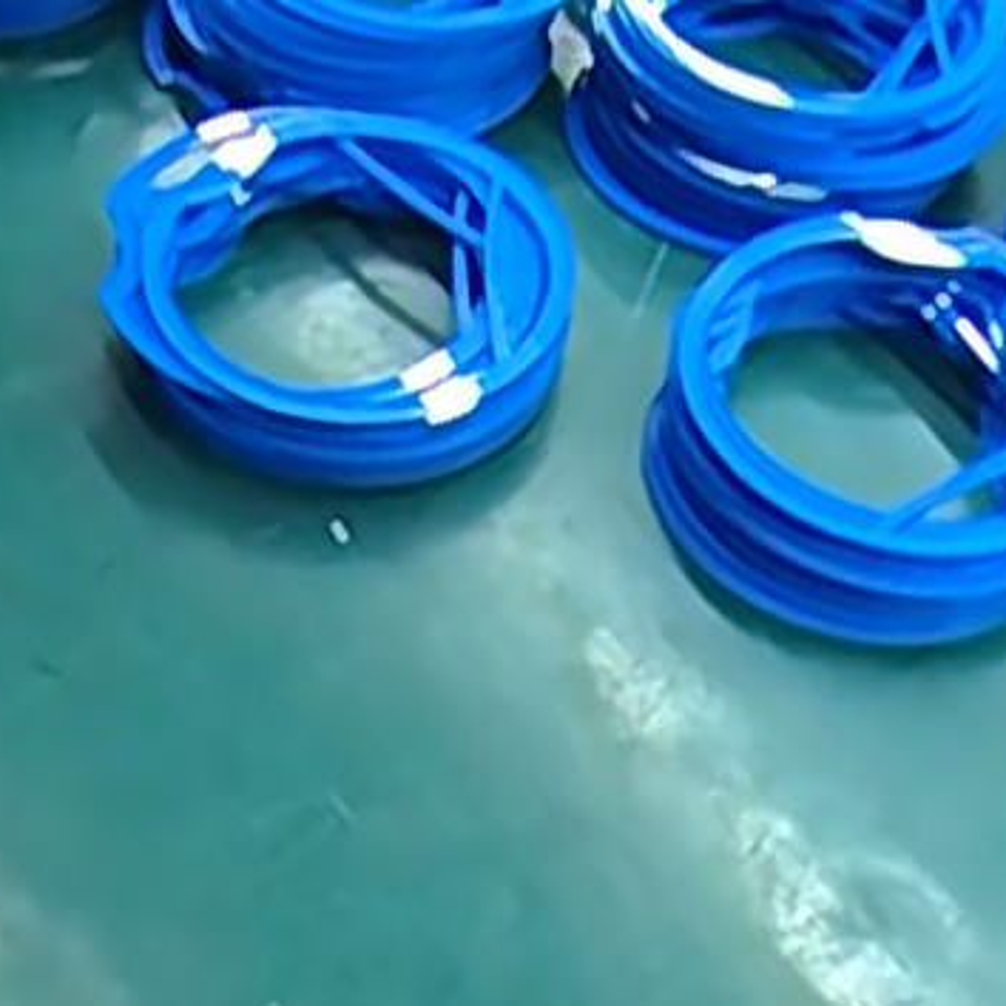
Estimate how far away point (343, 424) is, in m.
0.451
